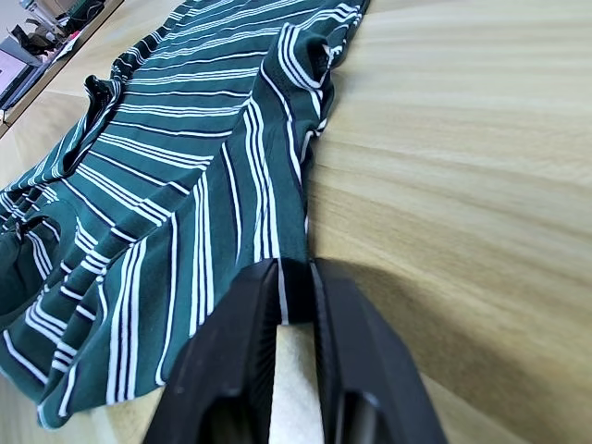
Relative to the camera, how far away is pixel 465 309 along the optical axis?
8.2 centimetres

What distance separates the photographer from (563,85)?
0.310ft

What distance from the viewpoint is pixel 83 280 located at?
0.554 ft

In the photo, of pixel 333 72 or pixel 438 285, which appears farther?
pixel 333 72

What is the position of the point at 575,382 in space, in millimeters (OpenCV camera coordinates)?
(66, 34, 64)

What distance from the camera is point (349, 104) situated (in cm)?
14.2

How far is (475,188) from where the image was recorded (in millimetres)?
95

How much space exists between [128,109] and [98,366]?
0.282 metres

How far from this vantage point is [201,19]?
32.9 cm

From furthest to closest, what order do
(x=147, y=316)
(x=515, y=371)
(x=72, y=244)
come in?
(x=72, y=244), (x=147, y=316), (x=515, y=371)

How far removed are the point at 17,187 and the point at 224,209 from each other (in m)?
0.372

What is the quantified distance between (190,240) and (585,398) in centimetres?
15.2

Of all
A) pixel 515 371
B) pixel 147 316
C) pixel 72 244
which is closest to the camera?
pixel 515 371

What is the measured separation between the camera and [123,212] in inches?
7.84

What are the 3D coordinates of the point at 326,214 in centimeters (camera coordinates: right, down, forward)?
(1.3, -1.1, 12.1)

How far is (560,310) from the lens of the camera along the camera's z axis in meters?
0.071

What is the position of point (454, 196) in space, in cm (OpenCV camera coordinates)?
(5.5, -1.5, 9.8)

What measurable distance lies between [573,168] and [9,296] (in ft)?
1.077

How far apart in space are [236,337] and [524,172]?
100mm

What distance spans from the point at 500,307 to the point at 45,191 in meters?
0.406

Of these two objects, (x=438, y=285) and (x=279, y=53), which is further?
(x=279, y=53)

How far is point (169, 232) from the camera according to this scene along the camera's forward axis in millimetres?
153

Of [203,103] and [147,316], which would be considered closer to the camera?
[147,316]
